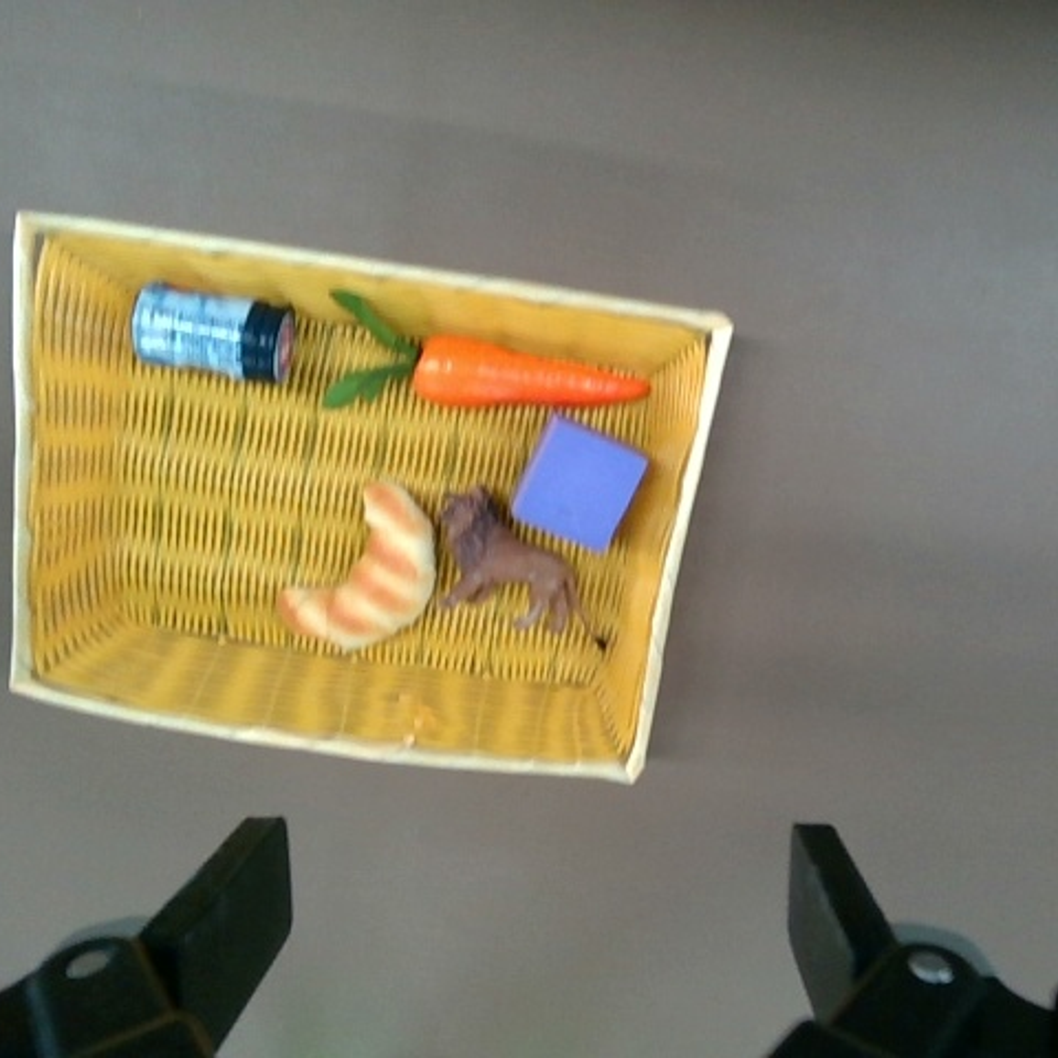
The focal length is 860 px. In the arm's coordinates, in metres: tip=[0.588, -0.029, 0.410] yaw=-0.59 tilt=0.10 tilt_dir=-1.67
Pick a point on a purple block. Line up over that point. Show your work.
Purple block: at (583, 474)
Going straight down, the gripper lands at: (551, 514)
Error right in the image ≈ 0.018 m
Error up in the image ≈ 0.023 m
Image right, in the arm's axes = (cos(yaw), sin(yaw)) = (cos(-0.59), sin(-0.59)) = (0.831, -0.556)
Image up, in the arm's axes = (-sin(yaw), cos(yaw)) = (0.556, 0.831)
Move = error right × image right + error up × image up = 0.018 × (0.831, -0.556) + 0.023 × (0.556, 0.831) = (0.028, 0.009) m
Target = tip + move = (0.588, -0.029) + (0.028, 0.009) = (0.616, -0.020) m
Distance to move = √(0.028² + 0.009²) = 0.029 m
Lined up to begin with (within 0.02 m)? 0.029 ≥ 0.02, so no
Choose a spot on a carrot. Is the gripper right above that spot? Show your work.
Carrot: at (463, 373)
Going straight down, the gripper lands at: (551, 514)
Error right in the image ≈ -0.050 m
Error up in the image ≈ 0.081 m
Image right, in the arm's axes = (cos(yaw), sin(yaw)) = (cos(-0.59), sin(-0.59)) = (0.831, -0.556)
Image up, in the arm's axes = (-sin(yaw), cos(yaw)) = (0.556, 0.831)
Move = error right × image right + error up × image up = -0.050 × (0.831, -0.556) + 0.081 × (0.556, 0.831) = (0.003, 0.095) m
Target = tip + move = (0.588, -0.029) + (0.003, 0.095) = (0.591, 0.066) m
Distance to move = √(0.003² + 0.095²) = 0.095 m
Lined up (within 0.02 m)? 0.095 ≥ 0.02, so no
